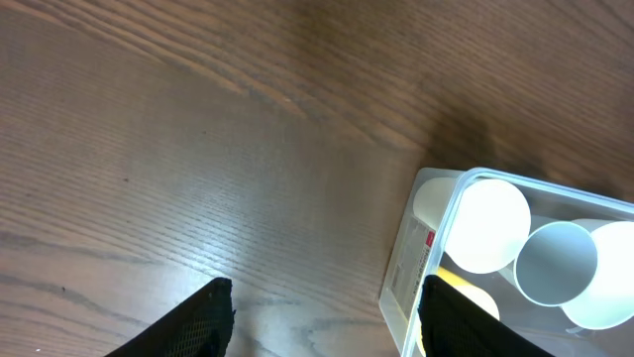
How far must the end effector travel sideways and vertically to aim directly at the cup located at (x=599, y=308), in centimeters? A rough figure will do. 29 cm to the right, 20 cm down
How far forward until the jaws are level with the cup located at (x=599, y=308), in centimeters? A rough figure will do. 17 cm
